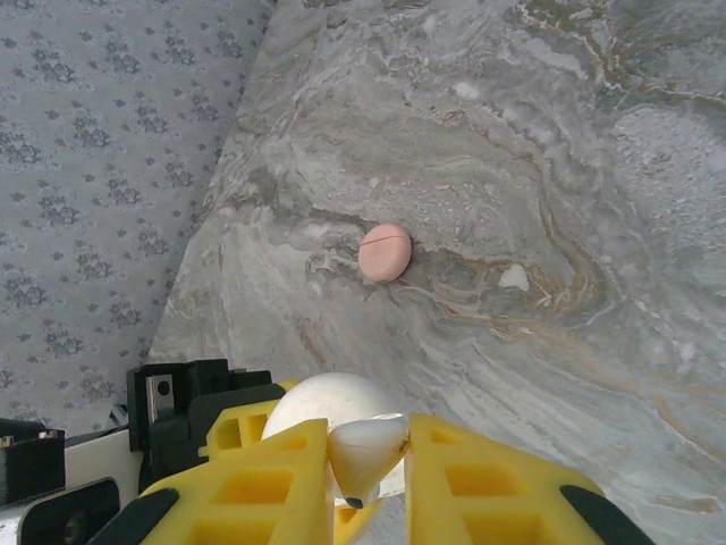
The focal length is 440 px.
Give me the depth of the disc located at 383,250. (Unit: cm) 36.1
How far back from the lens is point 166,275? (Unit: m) 0.706
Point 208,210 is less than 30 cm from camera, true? No
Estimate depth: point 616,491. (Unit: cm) 22.6
